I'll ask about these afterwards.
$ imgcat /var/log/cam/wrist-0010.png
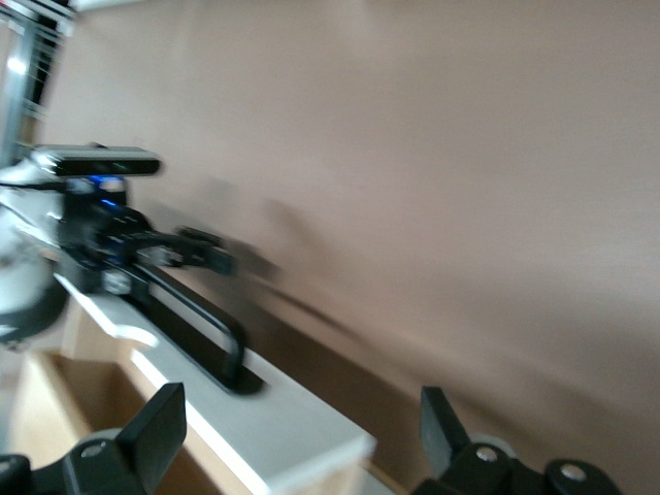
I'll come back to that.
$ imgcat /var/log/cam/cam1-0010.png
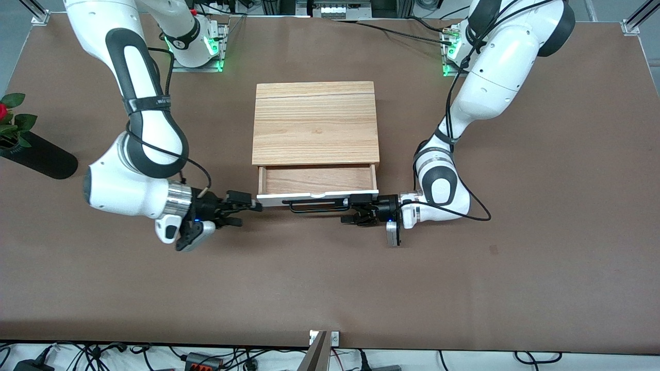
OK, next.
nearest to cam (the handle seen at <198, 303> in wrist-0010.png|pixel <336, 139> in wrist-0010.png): the handle seen at <198, 303> in wrist-0010.png
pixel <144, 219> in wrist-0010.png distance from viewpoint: 37.9 cm
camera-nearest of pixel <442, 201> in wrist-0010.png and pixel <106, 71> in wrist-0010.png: pixel <442, 201> in wrist-0010.png
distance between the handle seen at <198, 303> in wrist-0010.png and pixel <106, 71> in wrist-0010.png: 87.5 cm
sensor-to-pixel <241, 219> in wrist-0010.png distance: 52.2 cm
